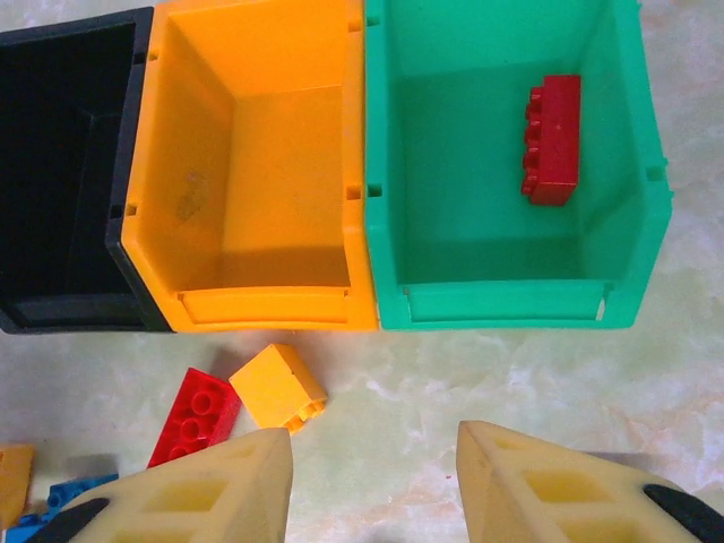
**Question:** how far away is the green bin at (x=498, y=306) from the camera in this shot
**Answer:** 21.2 centimeters

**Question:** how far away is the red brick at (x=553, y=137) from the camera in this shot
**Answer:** 23.0 centimeters

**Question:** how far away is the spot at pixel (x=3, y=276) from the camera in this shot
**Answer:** 26.8 centimeters

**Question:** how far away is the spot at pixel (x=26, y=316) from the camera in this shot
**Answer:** 26.9 centimeters

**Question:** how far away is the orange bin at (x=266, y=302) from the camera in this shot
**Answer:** 23.3 centimeters

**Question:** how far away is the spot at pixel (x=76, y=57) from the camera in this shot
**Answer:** 27.3 centimeters

